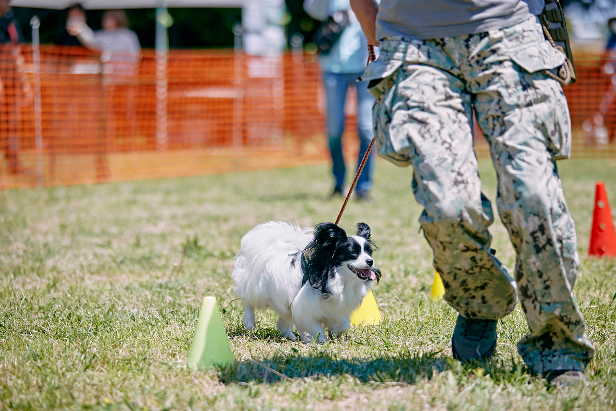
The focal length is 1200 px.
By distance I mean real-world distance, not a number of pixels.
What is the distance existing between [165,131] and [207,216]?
11184 millimetres

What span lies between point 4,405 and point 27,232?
665 cm

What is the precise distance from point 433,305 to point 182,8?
37.5m

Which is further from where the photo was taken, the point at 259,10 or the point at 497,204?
the point at 259,10

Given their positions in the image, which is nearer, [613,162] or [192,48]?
[613,162]

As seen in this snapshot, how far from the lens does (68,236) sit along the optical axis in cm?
1031

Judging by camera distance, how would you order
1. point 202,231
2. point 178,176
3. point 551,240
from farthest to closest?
point 178,176 > point 202,231 > point 551,240

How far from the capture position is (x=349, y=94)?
23.5m

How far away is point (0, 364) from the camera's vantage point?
4785 mm

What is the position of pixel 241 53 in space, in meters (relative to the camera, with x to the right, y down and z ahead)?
(-1.20, -2.74, 21.64)

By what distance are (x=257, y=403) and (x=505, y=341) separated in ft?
5.16

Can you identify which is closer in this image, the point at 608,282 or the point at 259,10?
the point at 608,282

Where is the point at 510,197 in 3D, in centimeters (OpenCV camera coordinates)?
(67, -3, 398)

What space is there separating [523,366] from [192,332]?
5.87 feet

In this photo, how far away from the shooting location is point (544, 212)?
3.89 m

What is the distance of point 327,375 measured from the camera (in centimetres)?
464

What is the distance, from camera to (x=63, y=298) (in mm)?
6824

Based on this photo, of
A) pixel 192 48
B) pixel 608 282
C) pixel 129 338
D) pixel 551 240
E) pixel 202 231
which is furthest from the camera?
pixel 192 48

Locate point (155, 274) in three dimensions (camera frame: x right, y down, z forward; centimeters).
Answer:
(-102, 46, 805)

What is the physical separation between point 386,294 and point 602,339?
6.41 feet

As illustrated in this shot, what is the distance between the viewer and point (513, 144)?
3.97 metres

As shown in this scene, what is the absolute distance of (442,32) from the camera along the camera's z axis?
417 cm

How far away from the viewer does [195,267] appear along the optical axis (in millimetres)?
8297
